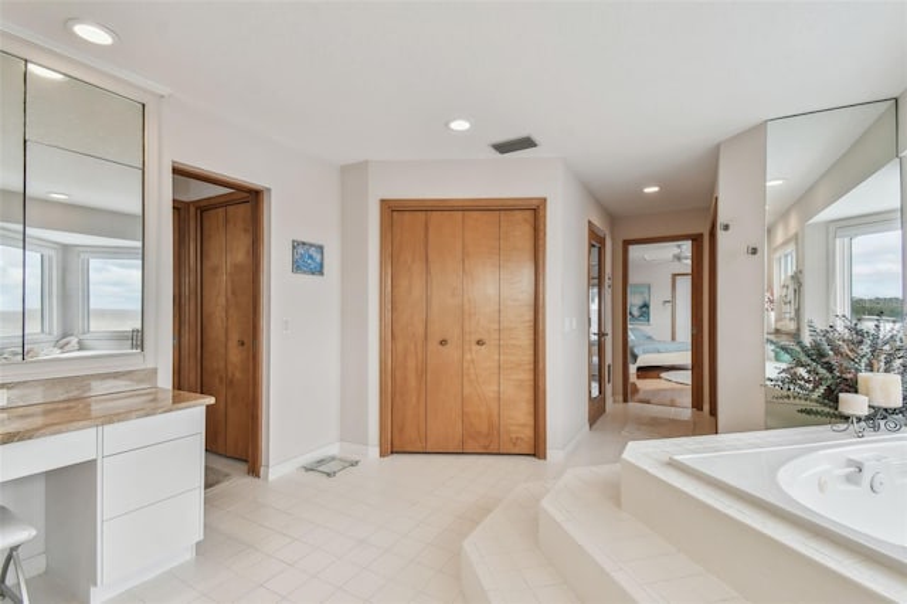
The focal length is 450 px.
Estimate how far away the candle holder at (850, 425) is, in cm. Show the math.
Edges: (830, 425), (865, 433)
True span ≈ 18.4 cm
Apparent span = sqrt((865 - 830)^2 + (433 - 425)^2) = 36 px
Depth = focal length * true span / apparent span = 450 * 18.4 / 36 = 230.0 cm
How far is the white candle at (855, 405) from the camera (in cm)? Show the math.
Edges: (837, 405), (868, 405)
True span ≈ 15.3 cm
Apparent span = 868 - 837 = 31 px
Depth = focal length * true span / apparent span = 450 * 15.3 / 31 = 222.1 cm
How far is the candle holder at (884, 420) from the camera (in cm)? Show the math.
Edges: (864, 421), (904, 423)
True span ≈ 20.7 cm
Apparent span = sqrt((904 - 864)^2 + (423 - 421)^2) = 40 px
Depth = focal length * true span / apparent span = 450 * 20.7 / 40 = 232.9 cm
